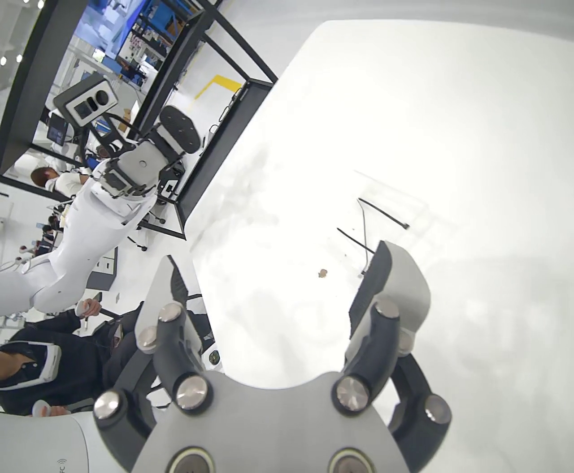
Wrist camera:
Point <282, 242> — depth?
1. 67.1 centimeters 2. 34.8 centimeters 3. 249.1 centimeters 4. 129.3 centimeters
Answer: 2
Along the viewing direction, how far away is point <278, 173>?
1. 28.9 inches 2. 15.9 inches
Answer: 2
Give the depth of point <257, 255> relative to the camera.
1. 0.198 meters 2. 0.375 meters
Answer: 2
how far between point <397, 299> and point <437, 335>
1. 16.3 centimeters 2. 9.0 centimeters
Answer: 1
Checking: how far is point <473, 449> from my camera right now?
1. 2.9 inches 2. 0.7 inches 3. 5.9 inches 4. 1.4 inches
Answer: 3
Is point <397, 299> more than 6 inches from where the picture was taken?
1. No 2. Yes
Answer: 1
